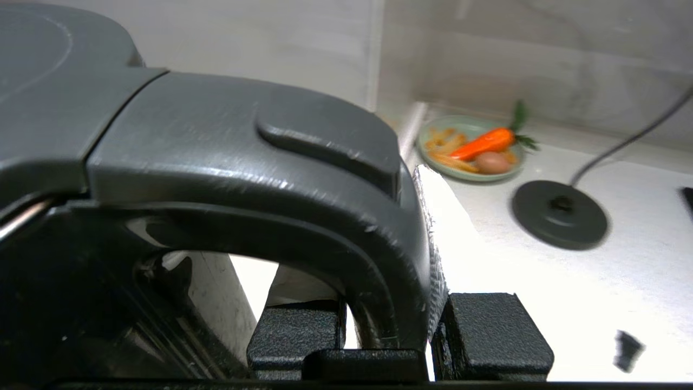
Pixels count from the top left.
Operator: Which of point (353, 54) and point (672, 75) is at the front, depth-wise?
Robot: Point (353, 54).
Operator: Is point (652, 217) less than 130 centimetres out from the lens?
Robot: Yes.
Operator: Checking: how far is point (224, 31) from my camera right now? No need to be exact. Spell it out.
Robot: Thirty-four centimetres.
